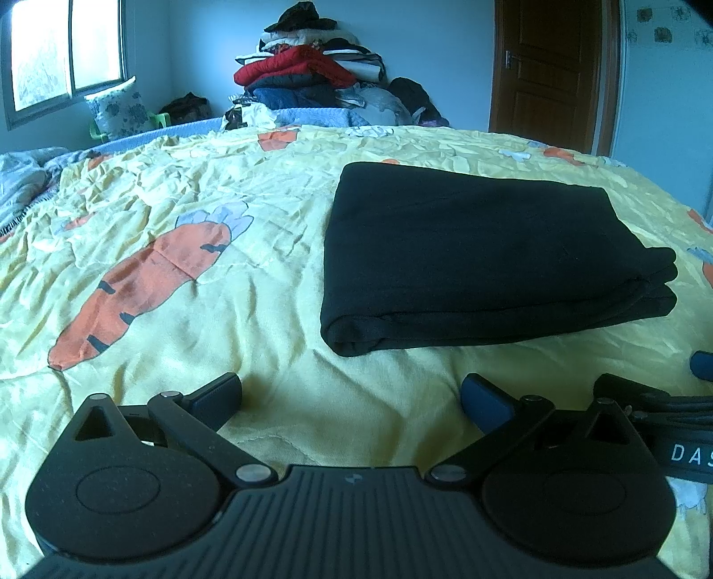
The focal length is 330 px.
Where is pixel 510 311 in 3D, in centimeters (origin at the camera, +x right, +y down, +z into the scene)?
(8.3, 0.7, 16.2)

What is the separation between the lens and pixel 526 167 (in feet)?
1.446

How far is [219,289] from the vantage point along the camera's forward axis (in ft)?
0.711

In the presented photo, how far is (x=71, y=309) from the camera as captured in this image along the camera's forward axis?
19.5cm

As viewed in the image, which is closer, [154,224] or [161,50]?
[154,224]

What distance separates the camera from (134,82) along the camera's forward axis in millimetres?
1585

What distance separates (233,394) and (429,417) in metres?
0.085

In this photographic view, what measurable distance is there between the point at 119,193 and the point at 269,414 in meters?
0.506

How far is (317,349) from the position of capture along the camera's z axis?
0.172m

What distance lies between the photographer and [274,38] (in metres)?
1.653

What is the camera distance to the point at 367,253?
0.206 metres

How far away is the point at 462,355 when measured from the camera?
0.164 metres

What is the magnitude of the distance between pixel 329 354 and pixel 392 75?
2515 mm

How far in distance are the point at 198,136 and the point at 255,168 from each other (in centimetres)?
44.4

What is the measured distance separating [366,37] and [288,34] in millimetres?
628

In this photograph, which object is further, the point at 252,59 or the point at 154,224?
the point at 252,59

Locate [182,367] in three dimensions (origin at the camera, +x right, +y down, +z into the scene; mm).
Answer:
(-92, 38, 161)

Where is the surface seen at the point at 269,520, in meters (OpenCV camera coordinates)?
(-0.014, 0.039, 0.047)

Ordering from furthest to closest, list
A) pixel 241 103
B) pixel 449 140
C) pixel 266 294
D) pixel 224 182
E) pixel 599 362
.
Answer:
pixel 241 103 → pixel 449 140 → pixel 224 182 → pixel 266 294 → pixel 599 362

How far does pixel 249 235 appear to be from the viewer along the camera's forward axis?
269 mm

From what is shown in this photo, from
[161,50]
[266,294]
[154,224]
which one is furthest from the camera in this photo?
[161,50]

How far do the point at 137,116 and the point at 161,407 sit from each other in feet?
8.102

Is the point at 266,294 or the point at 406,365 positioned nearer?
the point at 406,365
